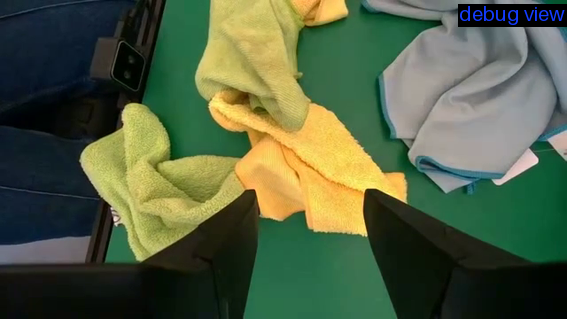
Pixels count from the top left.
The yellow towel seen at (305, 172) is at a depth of 27.2cm.
